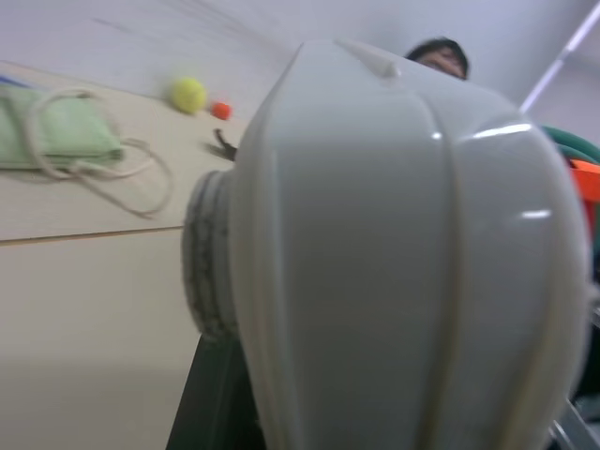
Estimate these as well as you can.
true distance pixel (x=204, y=350) to pixel (x=157, y=90): 73.6 centimetres
deeper object, pixel (x=157, y=90) vs pixel (x=382, y=259): pixel (x=157, y=90)
distance camera to pixel (x=528, y=406): 5.1 centimetres
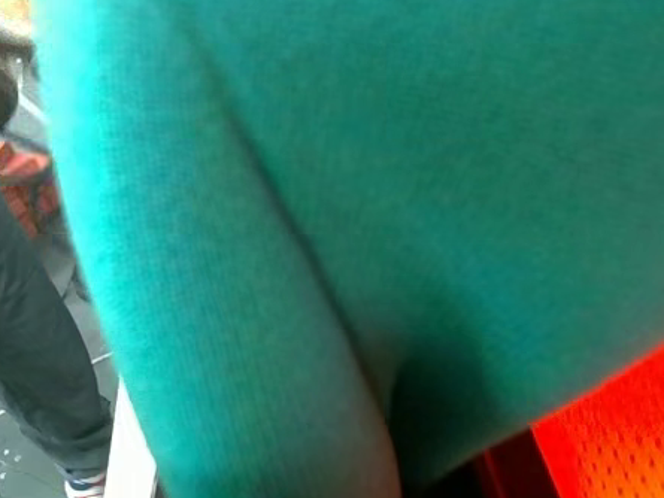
true distance pixel (x=511, y=385) to pixel (x=446, y=324): 1.0 centimetres
distance camera to pixel (x=533, y=0): 5.7 centimetres
